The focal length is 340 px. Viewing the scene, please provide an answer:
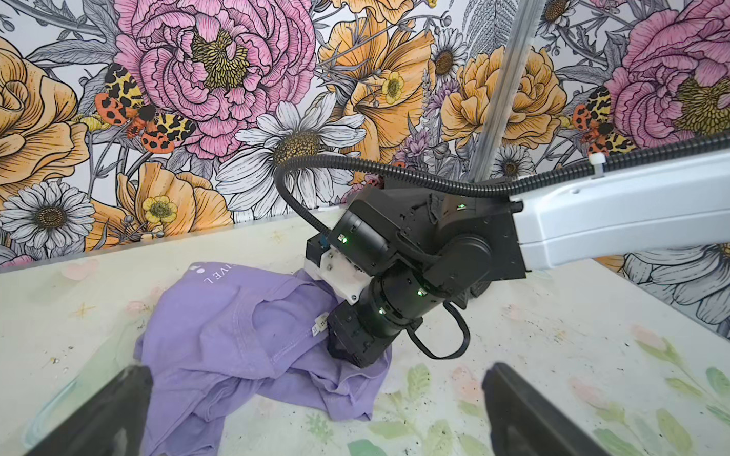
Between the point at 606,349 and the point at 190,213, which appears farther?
the point at 190,213

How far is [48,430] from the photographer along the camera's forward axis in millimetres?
343

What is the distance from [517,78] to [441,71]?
8.96 inches

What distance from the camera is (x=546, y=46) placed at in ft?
2.76

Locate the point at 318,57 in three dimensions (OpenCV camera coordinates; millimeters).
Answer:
(-92, -309, 633)

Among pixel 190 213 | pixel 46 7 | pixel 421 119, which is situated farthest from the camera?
pixel 421 119

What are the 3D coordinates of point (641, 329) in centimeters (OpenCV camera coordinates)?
(43.2, 14.5, 63.5)

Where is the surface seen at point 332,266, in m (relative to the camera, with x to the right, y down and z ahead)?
(-0.042, 0.042, 0.421)

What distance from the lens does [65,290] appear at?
0.48 meters

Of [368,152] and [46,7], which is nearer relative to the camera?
[46,7]

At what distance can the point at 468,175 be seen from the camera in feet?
3.48

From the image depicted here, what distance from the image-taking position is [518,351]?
1.805ft

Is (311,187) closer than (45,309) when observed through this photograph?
No

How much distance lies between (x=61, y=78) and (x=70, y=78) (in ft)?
0.04

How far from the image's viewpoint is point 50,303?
1.504 ft

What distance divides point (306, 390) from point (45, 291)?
42.0 cm

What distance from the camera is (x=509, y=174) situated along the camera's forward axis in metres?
1.00

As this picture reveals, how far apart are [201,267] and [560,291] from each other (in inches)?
24.18

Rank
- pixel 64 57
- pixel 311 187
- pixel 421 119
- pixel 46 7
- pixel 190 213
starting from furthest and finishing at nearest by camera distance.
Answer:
1. pixel 421 119
2. pixel 311 187
3. pixel 190 213
4. pixel 64 57
5. pixel 46 7

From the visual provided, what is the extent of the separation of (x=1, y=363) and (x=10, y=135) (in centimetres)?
29.8

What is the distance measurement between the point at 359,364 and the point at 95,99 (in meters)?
0.53

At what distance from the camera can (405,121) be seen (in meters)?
0.82

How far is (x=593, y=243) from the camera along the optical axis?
276 millimetres
